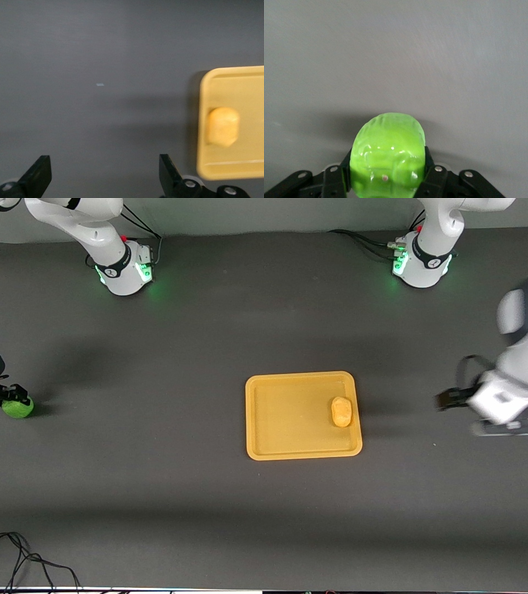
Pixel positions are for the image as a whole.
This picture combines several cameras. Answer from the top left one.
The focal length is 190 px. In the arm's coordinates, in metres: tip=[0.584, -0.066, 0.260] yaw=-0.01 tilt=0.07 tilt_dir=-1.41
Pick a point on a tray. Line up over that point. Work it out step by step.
Tray: at (249, 99)
Going straight down, the gripper lands at: (111, 105)
Offset right in the image: about 0.321 m
Offset up in the image: about 0.006 m
Image right, in the arm's axes = (cos(yaw), sin(yaw)) = (cos(-0.01), sin(-0.01)) = (1.000, -0.010)
Image up, in the arm's axes = (-sin(yaw), cos(yaw)) = (0.010, 1.000)
Move = offset right * image right + offset up * image up = 0.321 * (1.000, -0.010) + 0.006 * (0.010, 1.000) = (0.321, 0.003) m
Target = tip + move = (0.584, -0.066) + (0.321, 0.003) = (0.905, -0.063) m
Length of the move = sqrt(0.321^2 + 0.003^2) = 0.321 m
Already lined up (within 0.02 m)? 0.321 >= 0.02, so no
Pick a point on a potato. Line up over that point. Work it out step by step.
Potato: at (223, 126)
Going straight down, the gripper lands at: (111, 105)
Offset right in the image: about 0.233 m
Offset up in the image: about -0.039 m
Image right, in the arm's axes = (cos(yaw), sin(yaw)) = (cos(-0.01), sin(-0.01)) = (1.000, -0.010)
Image up, in the arm's axes = (-sin(yaw), cos(yaw)) = (0.010, 1.000)
Move = offset right * image right + offset up * image up = 0.233 * (1.000, -0.010) + (-0.039) * (0.010, 1.000) = (0.233, -0.041) m
Target = tip + move = (0.584, -0.066) + (0.233, -0.041) = (0.817, -0.107) m
Length of the move = sqrt(0.233^2 + (-0.041)^2) = 0.237 m
Already lined up (within 0.02 m)? 0.237 >= 0.02, so no
